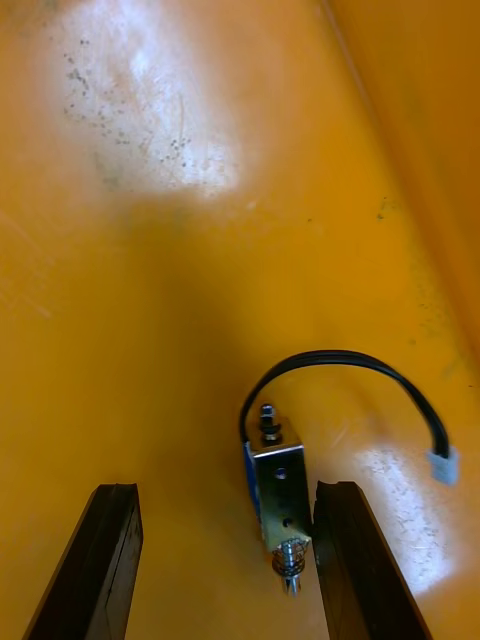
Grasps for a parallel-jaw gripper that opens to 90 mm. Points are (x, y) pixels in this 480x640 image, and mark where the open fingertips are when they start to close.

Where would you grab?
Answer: [[183, 387], [359, 572]]

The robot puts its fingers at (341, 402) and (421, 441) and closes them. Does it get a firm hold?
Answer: Yes

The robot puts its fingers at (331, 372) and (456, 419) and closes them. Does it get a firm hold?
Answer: Yes

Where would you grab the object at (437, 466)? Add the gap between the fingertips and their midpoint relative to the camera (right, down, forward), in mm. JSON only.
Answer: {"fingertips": [[310, 391], [469, 415]], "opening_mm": 49, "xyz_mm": [45, 26, 108]}

